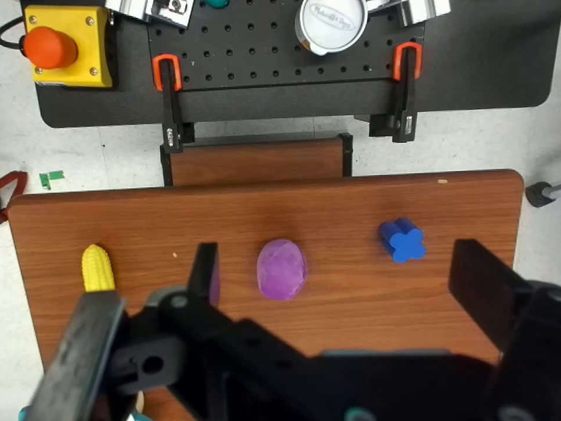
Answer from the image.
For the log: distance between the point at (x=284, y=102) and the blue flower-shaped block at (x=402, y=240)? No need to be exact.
about 195 millimetres

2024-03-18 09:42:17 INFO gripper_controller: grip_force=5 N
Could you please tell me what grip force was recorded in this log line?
The recorded grip force was 5 N.

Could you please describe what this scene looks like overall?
A wooden-looking surface holds a few small colourful objects, with dark gripper parts reaching in from the bottom of the view. Beyond it is a black platform with a perforated panel, metal fittings and a yellow box with a round orange-red button. A pale floor is visible around them.

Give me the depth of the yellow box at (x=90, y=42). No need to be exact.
about 416 millimetres

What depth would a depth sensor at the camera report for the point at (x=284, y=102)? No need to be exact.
about 468 millimetres

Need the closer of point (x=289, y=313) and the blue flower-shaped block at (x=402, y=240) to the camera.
the blue flower-shaped block at (x=402, y=240)

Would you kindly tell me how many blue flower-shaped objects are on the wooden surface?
Just one.

